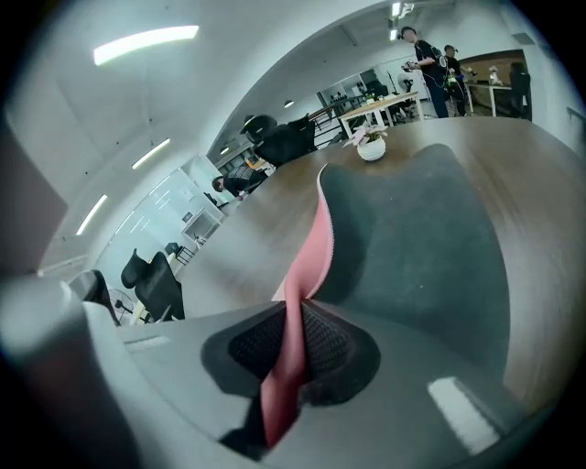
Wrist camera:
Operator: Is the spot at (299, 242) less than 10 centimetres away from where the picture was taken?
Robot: No
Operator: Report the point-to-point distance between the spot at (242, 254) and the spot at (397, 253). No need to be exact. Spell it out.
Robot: Twenty-nine centimetres
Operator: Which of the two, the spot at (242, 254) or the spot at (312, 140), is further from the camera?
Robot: The spot at (312, 140)
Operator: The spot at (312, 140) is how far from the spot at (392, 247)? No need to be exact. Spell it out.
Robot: Two hundred two centimetres
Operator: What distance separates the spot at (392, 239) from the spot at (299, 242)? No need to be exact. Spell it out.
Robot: Thirteen centimetres
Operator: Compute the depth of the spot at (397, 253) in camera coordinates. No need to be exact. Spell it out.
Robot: Twelve centimetres
